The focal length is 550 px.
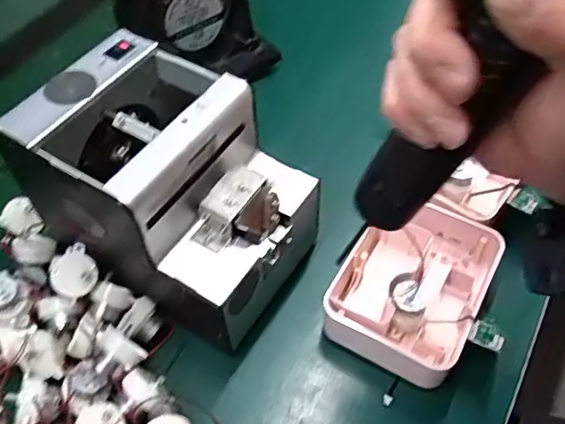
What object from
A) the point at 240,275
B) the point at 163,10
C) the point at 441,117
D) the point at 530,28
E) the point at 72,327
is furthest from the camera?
the point at 163,10

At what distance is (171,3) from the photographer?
1.680 ft

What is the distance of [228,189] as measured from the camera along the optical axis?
371 mm

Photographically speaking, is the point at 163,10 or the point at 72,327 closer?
the point at 72,327

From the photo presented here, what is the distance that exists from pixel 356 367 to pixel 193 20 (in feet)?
1.163

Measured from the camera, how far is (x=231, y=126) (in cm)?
37.5

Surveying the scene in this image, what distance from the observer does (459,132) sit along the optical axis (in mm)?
203

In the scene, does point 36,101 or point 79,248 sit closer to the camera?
point 36,101

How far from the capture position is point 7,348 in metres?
0.387

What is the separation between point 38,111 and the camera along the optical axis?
359 mm

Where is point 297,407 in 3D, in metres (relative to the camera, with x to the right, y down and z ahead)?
(0.010, 0.138, 0.386)

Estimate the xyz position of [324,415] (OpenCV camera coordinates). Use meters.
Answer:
(0.029, 0.142, 0.382)

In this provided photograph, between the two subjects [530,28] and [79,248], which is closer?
[530,28]

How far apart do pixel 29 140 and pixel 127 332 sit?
142 millimetres

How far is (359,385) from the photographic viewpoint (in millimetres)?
393

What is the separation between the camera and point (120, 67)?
38.6 centimetres

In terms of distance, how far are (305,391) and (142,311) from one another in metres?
0.130

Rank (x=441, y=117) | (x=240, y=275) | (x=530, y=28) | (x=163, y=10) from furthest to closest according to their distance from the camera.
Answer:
(x=163, y=10) > (x=240, y=275) > (x=441, y=117) > (x=530, y=28)

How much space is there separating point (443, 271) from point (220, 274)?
18.9cm

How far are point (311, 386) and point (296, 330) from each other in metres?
0.046

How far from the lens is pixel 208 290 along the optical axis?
0.354 meters

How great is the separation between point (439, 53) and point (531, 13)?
0.039 meters

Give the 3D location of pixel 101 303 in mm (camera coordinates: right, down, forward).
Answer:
(-134, 68, 408)
